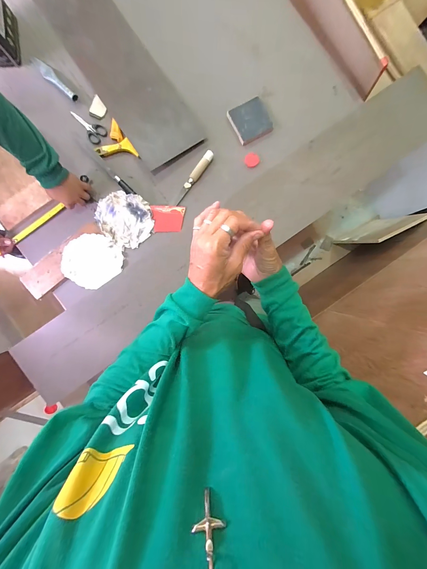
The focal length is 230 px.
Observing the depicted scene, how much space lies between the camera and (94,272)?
740 mm

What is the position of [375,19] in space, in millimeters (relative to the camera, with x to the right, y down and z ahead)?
(934, -1527, 1313)

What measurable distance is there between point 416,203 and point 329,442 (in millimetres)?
1440

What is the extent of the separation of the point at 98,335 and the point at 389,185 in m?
1.53

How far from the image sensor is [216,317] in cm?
48.1

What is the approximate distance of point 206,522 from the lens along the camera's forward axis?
13.3cm

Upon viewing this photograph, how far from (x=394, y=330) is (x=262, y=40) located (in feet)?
3.50

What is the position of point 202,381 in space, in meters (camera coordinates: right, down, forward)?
(-0.012, 0.111, 0.259)

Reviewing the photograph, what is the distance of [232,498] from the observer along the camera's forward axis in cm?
14.7

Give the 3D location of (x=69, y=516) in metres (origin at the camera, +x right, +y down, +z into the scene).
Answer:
(-0.097, 0.156, 0.153)

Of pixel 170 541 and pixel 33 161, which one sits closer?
pixel 170 541

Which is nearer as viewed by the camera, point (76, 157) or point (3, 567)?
point (3, 567)

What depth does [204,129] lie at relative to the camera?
75.4cm

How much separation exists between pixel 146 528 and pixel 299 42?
1.26 metres

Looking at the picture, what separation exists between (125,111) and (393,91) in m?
0.88

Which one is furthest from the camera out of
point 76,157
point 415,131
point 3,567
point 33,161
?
point 415,131

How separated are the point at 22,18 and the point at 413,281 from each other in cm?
160.6

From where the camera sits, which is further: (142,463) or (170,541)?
(142,463)

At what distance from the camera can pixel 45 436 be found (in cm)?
27.3

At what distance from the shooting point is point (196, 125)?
0.75 m

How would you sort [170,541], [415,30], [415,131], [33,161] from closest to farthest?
[170,541], [33,161], [415,131], [415,30]

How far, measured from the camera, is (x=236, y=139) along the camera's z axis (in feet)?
2.47

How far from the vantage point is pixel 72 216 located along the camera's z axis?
748 millimetres
